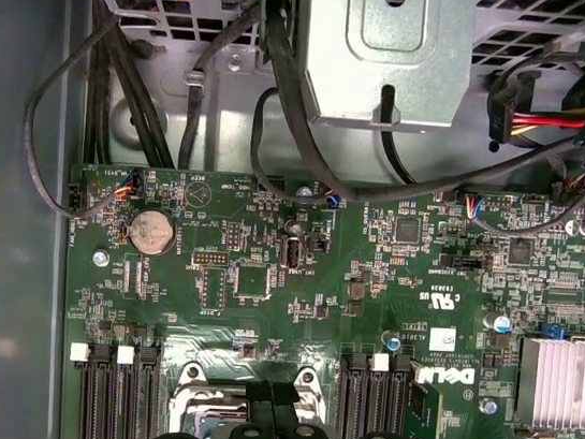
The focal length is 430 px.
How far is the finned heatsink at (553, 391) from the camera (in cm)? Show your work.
Physical span ≈ 4.4 cm
Edge pixels: (553, 340), (553, 428)
Span in the image = 428 - 340 = 88 px
Distance = focal length · physical span / span in the image = 430 · 4.4 / 88 = 21.5 cm
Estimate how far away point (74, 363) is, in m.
0.188
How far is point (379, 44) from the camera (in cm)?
12.0
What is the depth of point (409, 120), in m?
0.122
